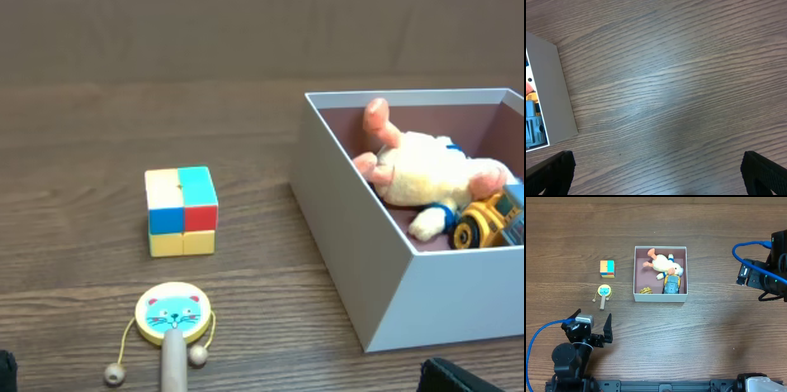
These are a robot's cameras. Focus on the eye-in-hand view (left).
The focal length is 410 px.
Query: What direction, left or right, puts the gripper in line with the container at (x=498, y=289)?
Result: right
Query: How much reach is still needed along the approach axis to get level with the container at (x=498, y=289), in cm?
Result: roughly 12.2 cm
